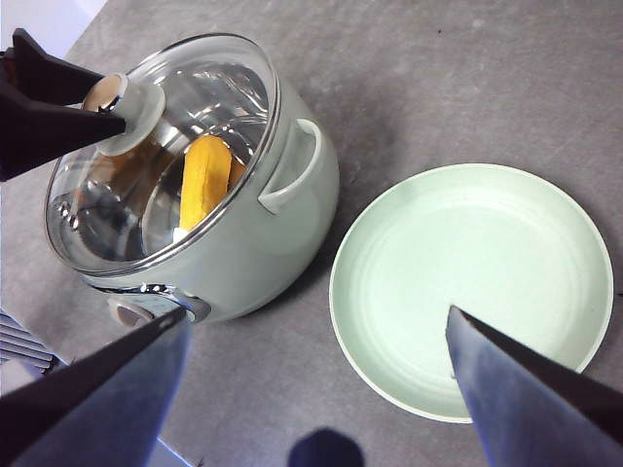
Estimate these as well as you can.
Which way should the gripper drift, right or left, to bump into the lid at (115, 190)?
Left
Should the camera swing left or right to carry the corn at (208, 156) away from the centre of the view?
Right
If a wipe transition reveals the image starting from the right edge, is the gripper revealed after or before the lid?
Before
